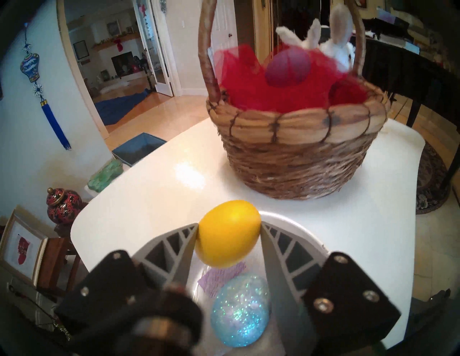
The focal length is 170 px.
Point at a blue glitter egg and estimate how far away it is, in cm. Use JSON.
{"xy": [240, 315], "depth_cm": 10.2}
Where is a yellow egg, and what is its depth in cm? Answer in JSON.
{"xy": [229, 230], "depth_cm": 11.0}
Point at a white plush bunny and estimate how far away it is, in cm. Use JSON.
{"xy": [337, 47], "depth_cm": 21.1}
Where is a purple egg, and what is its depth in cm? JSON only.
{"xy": [288, 69], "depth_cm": 17.6}
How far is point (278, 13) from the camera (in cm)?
345.7
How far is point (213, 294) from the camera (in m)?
0.149
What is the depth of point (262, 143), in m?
0.163
